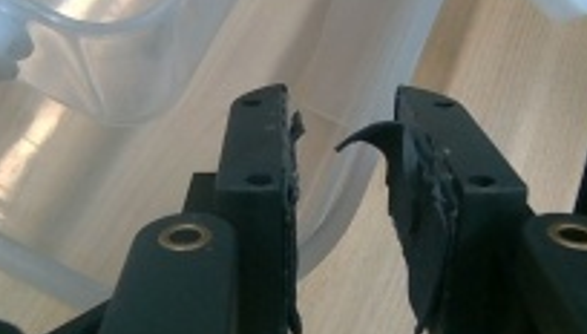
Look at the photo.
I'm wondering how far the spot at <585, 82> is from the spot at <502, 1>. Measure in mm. 47mm
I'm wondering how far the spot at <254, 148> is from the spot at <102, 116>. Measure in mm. 136mm
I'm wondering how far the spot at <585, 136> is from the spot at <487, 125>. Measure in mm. 39mm
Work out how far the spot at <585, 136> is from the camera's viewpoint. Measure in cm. 23.6cm
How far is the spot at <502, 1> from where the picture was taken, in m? 0.255m
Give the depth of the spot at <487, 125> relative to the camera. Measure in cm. 23.2cm
